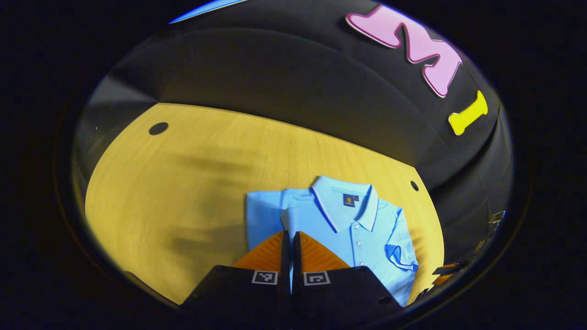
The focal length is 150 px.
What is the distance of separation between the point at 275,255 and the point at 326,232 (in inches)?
5.46

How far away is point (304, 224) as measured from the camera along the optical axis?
0.208 meters

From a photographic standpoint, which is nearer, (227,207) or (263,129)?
(227,207)

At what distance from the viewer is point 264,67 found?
219 millimetres

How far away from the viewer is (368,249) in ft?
0.656

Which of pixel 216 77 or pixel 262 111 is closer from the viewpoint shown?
pixel 216 77

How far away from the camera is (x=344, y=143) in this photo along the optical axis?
0.416 meters

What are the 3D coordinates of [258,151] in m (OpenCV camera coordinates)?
(-0.071, -0.040, 0.293)

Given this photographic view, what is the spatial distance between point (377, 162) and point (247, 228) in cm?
42.6

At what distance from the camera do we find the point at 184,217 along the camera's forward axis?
0.519 feet

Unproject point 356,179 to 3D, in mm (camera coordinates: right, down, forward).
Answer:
(152, 31, 328)

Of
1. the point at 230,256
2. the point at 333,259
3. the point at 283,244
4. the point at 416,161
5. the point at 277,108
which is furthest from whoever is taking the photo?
the point at 416,161

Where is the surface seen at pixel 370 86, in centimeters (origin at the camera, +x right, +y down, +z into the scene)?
(16.0, -19.3, 22.9)

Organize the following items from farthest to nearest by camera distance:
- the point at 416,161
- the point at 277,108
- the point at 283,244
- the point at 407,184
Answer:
1. the point at 416,161
2. the point at 407,184
3. the point at 277,108
4. the point at 283,244

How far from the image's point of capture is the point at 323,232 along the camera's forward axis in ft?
0.677

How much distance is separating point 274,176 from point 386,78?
32.3 centimetres

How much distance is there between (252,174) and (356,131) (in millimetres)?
305

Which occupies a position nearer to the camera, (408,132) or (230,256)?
(230,256)

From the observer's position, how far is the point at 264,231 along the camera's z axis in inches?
7.33

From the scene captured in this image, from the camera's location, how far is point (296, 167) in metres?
0.294

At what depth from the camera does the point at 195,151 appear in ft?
0.794

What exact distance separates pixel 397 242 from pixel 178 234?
40.4 cm

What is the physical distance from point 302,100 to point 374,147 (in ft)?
0.979
